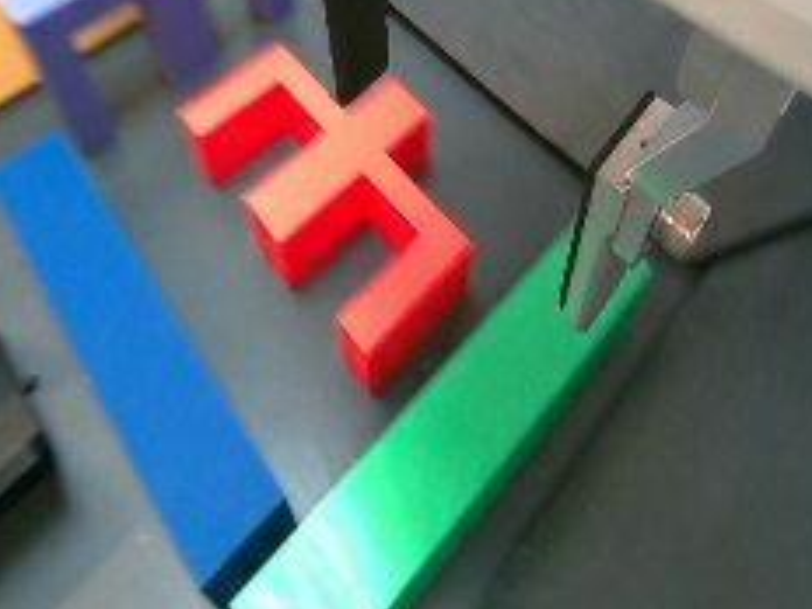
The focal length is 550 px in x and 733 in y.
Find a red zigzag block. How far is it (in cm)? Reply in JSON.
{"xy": [351, 169], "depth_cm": 28.3}
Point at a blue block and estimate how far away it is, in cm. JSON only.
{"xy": [211, 491], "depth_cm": 20.2}
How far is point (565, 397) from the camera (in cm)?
24.4
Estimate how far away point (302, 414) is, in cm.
25.6
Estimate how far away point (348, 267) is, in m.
0.29
